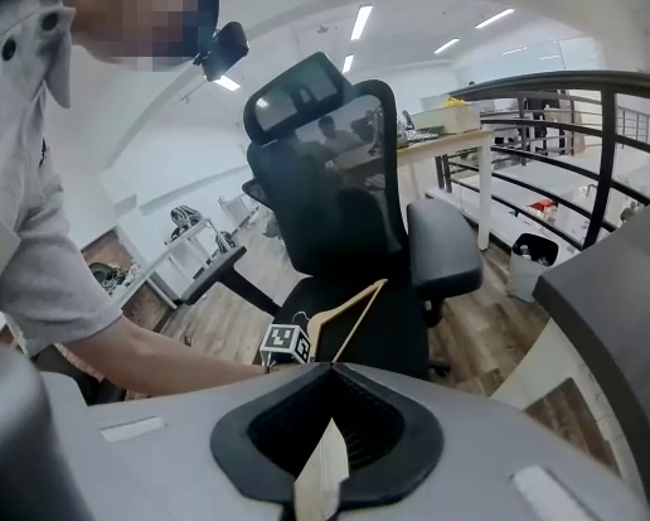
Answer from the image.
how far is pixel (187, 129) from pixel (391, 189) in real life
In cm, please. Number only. 502.5
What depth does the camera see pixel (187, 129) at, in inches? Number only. 127.7
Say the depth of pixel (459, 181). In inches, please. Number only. 57.0
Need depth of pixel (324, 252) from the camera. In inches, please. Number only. 27.4
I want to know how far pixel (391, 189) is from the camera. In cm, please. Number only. 51.1
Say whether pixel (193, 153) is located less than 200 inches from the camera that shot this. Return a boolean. true
